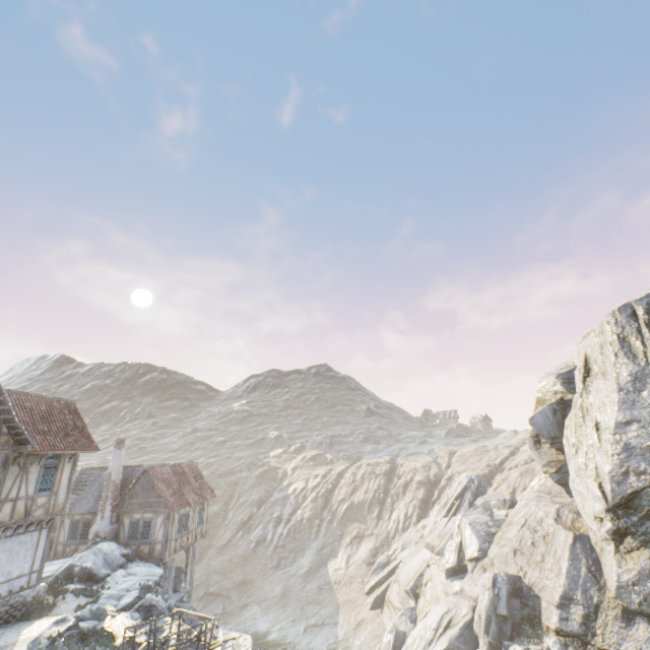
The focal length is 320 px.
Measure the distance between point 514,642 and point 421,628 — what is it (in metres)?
7.11

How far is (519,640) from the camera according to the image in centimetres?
1831

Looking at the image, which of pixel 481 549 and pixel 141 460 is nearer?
pixel 481 549

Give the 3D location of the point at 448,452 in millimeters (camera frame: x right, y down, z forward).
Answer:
(23932, 24720, 63031)

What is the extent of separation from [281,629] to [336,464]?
118ft

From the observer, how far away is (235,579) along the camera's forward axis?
3872 cm

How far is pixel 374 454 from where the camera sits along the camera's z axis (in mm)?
70312

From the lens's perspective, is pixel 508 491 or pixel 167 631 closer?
pixel 167 631

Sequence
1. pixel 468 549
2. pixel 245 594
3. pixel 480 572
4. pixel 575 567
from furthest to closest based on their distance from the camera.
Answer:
1. pixel 245 594
2. pixel 468 549
3. pixel 480 572
4. pixel 575 567

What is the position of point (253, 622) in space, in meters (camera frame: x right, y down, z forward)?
(-7.13, 29.56, 32.34)

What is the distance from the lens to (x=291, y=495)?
55156 mm

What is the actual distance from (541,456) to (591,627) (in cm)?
1221

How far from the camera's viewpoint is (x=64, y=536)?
24.0 m

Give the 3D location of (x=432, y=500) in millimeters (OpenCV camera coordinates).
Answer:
(15155, 24780, 45969)

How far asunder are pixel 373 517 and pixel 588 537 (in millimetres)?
32374

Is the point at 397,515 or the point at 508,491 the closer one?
the point at 508,491

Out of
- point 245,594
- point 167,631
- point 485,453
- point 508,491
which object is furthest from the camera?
point 485,453

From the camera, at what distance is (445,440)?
262 ft

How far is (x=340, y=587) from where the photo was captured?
117ft

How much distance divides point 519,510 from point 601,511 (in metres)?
12.0

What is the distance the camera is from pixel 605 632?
16000 millimetres

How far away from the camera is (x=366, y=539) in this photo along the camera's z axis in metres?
42.4

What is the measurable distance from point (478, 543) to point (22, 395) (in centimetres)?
3263
